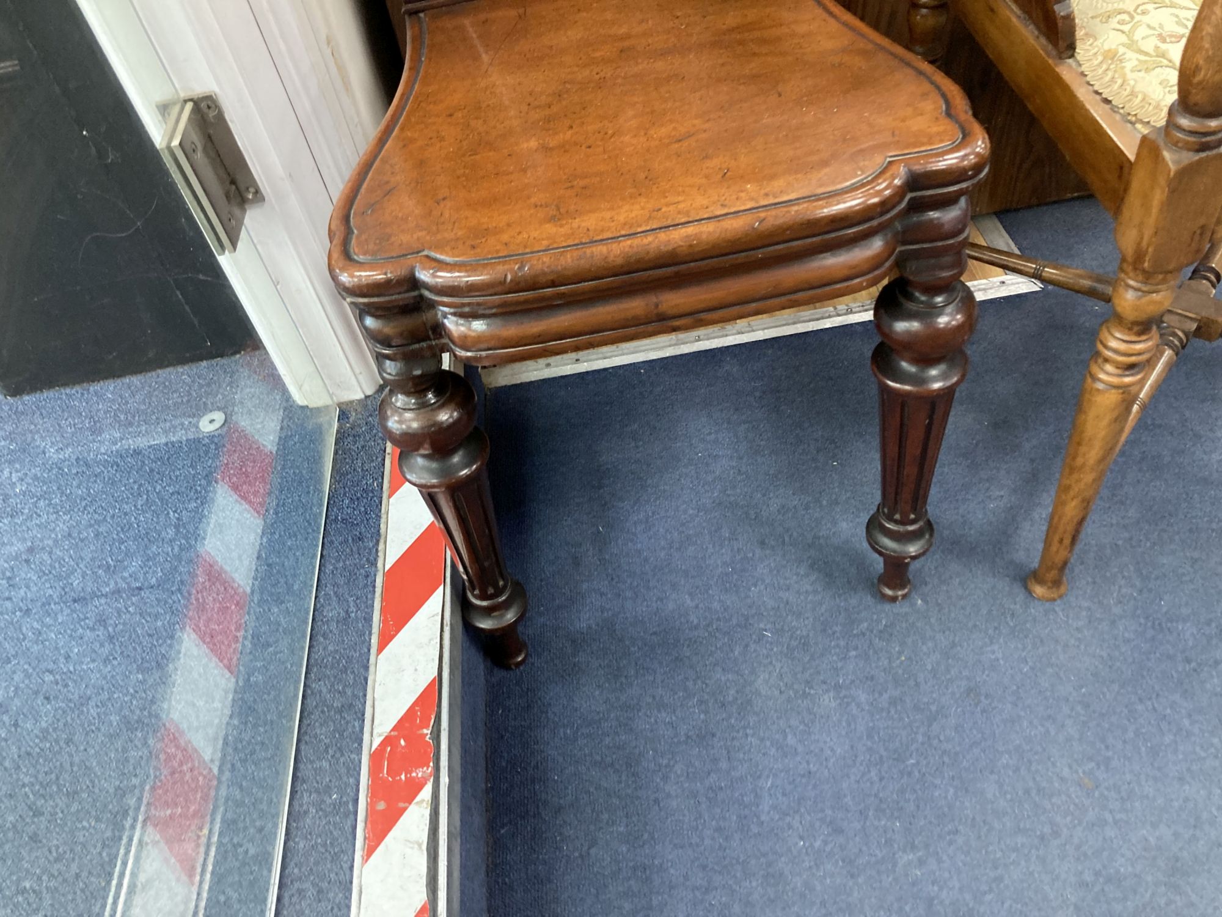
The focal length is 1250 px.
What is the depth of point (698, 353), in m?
1.317
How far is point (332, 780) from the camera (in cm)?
93.3
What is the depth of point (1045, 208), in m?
1.416
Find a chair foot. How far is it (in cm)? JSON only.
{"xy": [498, 625], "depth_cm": 98.9}
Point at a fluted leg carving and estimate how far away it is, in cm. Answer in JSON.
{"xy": [914, 402], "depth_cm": 87.8}
